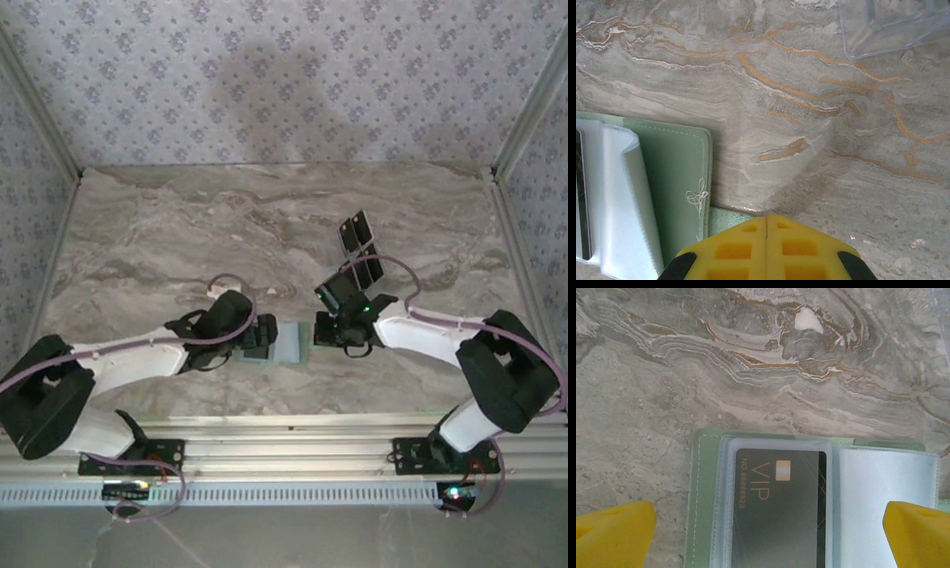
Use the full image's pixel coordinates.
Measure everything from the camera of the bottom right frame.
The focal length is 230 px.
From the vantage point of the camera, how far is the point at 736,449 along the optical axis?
12.4cm

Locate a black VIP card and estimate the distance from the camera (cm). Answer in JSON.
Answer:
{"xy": [777, 510], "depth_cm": 12.5}

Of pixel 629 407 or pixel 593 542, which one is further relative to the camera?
pixel 629 407

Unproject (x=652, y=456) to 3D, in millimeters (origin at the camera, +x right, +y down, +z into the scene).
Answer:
(-58, 14, 116)

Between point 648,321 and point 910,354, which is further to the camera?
point 910,354

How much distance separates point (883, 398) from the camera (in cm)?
16.8

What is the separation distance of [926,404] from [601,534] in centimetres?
21.7

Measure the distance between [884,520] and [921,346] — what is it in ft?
0.532

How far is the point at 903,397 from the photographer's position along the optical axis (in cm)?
17.4

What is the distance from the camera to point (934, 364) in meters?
0.190

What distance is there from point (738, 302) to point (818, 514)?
0.450 feet

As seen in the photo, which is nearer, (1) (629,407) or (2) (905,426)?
(1) (629,407)

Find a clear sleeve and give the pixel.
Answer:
(868,498)

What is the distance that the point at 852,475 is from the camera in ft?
0.478

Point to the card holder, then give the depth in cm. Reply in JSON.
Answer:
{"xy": [701, 492], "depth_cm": 12.2}

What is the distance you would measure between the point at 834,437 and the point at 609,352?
137 mm

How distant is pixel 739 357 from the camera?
0.137 m

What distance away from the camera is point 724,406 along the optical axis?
131 millimetres

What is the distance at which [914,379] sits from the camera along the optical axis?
0.590ft

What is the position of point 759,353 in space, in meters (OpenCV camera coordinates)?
(-0.004, -0.046, 0.141)
